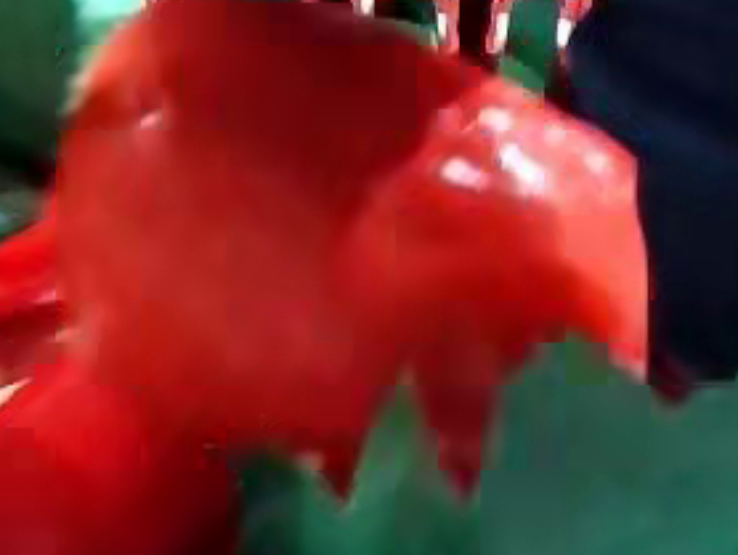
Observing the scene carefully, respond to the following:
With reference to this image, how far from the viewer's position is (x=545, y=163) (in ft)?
0.30

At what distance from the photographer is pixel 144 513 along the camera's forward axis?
0.11m

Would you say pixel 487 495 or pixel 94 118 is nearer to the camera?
pixel 487 495

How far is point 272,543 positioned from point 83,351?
0.04 metres

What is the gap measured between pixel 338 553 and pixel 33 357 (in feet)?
0.26

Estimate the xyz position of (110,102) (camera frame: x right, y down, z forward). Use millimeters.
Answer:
(-34, -23, 109)

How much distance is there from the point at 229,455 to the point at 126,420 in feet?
0.05

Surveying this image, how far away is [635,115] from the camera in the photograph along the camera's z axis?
0.219 feet

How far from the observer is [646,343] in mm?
81

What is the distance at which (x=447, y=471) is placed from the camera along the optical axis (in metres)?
0.08

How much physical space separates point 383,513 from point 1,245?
0.09m

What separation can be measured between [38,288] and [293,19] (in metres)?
0.07

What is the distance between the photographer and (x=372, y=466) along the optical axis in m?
0.09

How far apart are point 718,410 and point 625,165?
0.123 ft

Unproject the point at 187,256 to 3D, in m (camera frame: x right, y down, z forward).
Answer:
(-0.023, -0.003, 0.103)

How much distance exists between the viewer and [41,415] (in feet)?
0.36

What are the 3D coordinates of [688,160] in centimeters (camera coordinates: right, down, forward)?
(2.6, -0.9, 6.3)

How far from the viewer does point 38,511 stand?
4.15 inches

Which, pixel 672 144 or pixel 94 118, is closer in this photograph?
pixel 672 144

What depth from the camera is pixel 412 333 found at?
89 millimetres

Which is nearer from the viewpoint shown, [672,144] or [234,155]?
[672,144]
